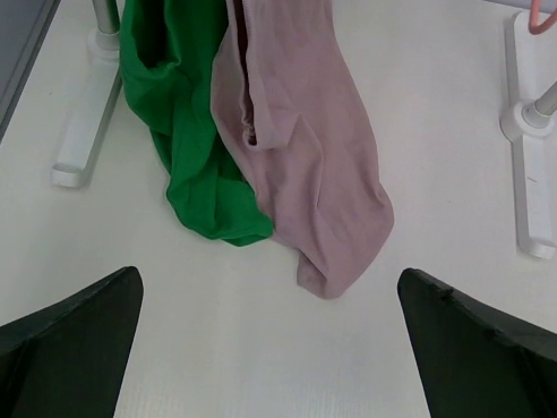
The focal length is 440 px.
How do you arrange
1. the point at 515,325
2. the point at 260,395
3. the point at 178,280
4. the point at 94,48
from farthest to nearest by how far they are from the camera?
1. the point at 94,48
2. the point at 178,280
3. the point at 260,395
4. the point at 515,325

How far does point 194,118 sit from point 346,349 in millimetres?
261

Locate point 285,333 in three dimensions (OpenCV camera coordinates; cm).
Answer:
(0.7, 12.0, 42.1)

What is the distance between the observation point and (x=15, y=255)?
0.417m

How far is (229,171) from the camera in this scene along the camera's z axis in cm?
45.4

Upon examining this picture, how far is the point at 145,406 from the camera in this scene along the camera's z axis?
379mm

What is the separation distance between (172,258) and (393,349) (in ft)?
0.773

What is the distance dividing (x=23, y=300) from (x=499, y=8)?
2.392ft

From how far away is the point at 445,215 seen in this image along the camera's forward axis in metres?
0.499

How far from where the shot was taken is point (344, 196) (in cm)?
47.5

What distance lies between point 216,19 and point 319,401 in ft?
1.091

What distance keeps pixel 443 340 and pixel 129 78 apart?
292 millimetres

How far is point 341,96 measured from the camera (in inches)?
20.73

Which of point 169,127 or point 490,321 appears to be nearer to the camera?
point 490,321

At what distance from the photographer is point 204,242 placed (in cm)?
44.8

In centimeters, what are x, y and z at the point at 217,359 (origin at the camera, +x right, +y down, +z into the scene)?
(-5.6, 13.9, 40.3)

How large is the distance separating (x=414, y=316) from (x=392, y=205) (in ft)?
1.208

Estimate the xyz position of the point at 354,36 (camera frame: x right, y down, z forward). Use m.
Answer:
(0.102, -0.229, 0.594)

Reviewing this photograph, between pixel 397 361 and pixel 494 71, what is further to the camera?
pixel 494 71

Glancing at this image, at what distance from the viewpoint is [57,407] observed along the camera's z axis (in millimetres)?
92

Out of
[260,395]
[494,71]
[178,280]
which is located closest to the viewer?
[260,395]

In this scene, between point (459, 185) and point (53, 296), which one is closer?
point (53, 296)

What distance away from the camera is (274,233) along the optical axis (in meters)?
0.458
